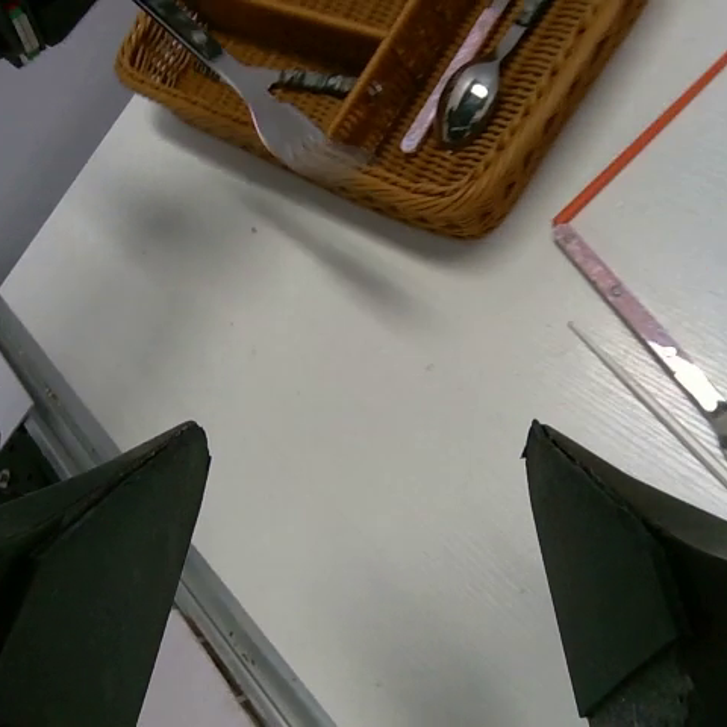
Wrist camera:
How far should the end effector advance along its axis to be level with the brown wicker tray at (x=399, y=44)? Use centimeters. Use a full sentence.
To be level with the brown wicker tray at (x=399, y=44), the gripper must still advance 34.1 centimeters.
